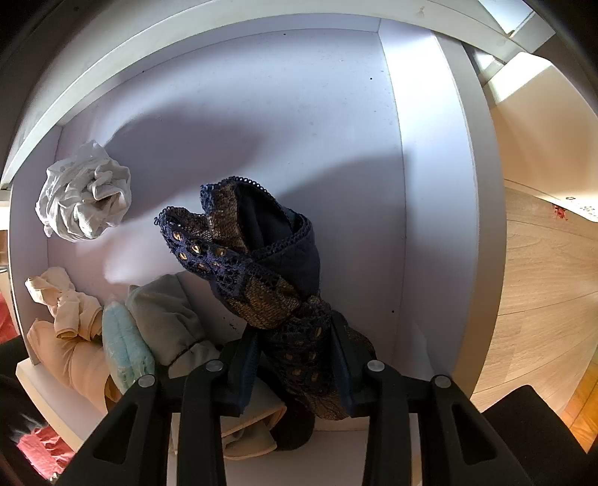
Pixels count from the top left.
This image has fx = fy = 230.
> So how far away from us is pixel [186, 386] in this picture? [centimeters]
6.5 cm
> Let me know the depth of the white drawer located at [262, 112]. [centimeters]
13.1 cm
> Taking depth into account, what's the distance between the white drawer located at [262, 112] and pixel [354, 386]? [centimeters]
16.2 cm
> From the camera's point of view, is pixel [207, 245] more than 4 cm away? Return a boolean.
true
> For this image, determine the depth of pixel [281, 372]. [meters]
0.104 m
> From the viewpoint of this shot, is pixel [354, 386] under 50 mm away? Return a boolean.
false
